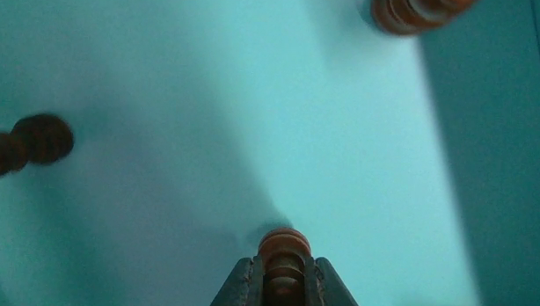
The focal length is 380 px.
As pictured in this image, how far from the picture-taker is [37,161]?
0.107 meters

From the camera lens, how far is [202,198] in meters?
0.119

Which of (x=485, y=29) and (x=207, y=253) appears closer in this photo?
(x=485, y=29)

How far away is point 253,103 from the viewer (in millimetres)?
109

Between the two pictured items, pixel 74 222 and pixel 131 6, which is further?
pixel 74 222

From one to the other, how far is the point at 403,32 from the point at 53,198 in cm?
11.7

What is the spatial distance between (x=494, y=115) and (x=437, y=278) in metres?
0.052

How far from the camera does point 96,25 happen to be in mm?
108

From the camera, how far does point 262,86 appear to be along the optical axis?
0.354 ft

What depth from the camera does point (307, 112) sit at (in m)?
0.108

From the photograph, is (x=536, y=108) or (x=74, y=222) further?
(x=74, y=222)

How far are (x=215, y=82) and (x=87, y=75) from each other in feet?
0.126

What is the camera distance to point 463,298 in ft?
0.388

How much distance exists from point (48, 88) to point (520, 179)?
0.462 feet

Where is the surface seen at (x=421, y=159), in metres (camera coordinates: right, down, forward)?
(0.043, 0.002, 0.108)

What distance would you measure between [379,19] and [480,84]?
0.033m

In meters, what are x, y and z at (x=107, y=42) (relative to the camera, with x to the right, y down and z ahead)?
(-0.047, -0.032, 0.109)

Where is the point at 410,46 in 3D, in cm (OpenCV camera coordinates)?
(3.8, -2.9, 10.0)

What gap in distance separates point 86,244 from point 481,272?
126 millimetres

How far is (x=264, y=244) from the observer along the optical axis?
106 millimetres

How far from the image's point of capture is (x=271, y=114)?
4.32 inches
